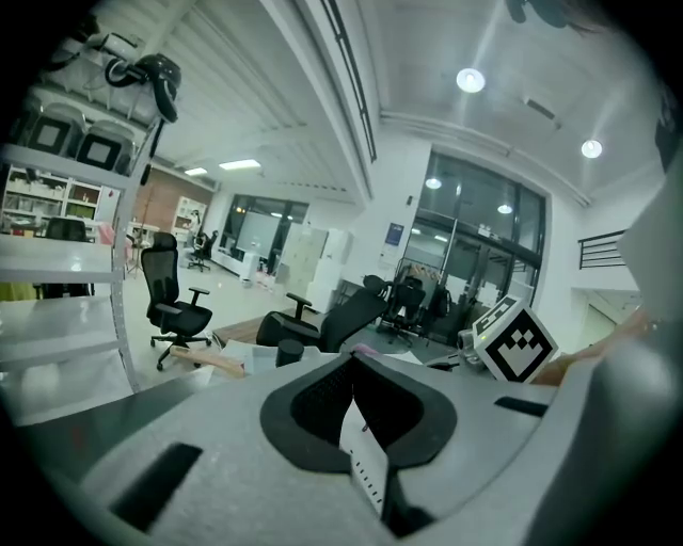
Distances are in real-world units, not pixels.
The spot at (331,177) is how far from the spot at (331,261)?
about 172cm
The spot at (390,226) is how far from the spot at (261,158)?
about 297cm
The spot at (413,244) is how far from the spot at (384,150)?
about 239cm
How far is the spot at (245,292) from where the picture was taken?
about 317cm
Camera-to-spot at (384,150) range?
about 328cm
